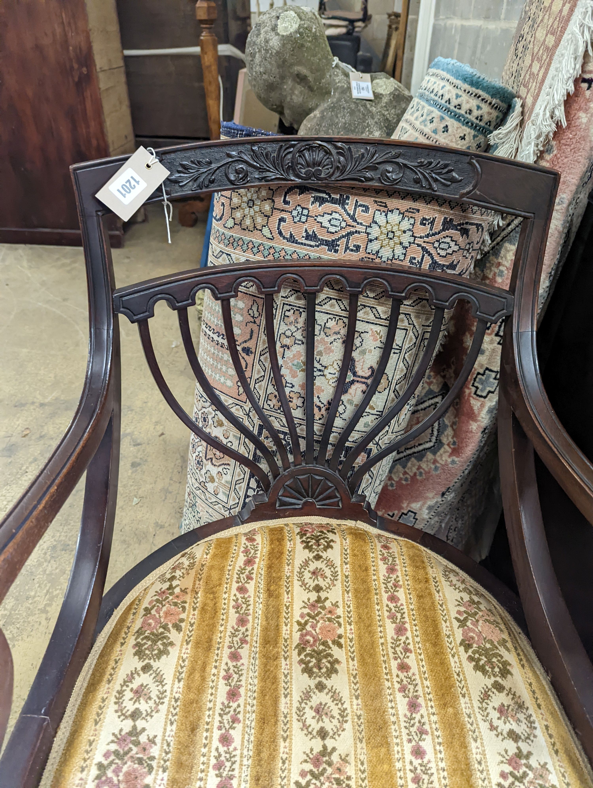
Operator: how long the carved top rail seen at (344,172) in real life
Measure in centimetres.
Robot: Around 49.0 centimeters
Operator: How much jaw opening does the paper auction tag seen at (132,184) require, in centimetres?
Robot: Around 4.0 centimeters
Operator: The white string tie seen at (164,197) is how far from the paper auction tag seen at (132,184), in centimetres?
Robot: Around 3.4 centimeters
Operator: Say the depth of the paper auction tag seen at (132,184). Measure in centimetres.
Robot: Around 67.6 centimeters
